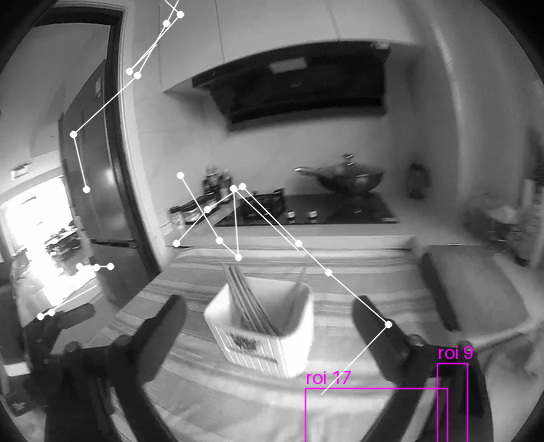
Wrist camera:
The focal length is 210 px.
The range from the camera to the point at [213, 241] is 0.82 meters.
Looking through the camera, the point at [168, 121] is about 0.89 meters away.
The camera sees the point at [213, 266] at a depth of 0.70 meters.
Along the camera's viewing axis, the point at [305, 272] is 0.60 meters out.
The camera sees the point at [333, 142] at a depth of 1.04 meters.
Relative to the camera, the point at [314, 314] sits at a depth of 0.44 meters.
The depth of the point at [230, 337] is 0.30 meters.
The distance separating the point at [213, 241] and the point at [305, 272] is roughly 0.40 meters.
